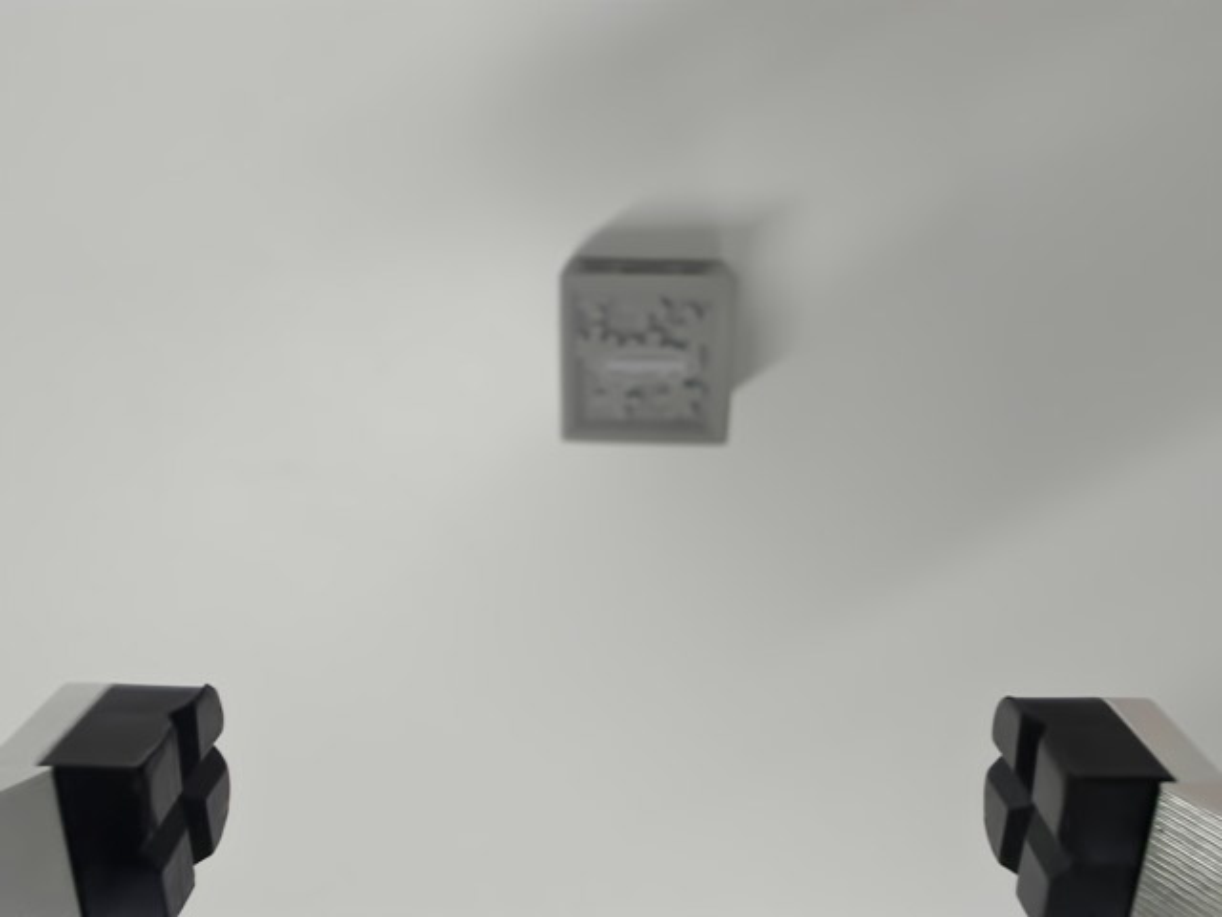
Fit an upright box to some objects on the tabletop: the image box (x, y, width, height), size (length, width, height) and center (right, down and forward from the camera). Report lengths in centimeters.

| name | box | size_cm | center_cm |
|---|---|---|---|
| gray cube | [561, 256, 174, 187] | [5.5, 5.2, 5.3] | [1.3, -4.0, 33.0] |

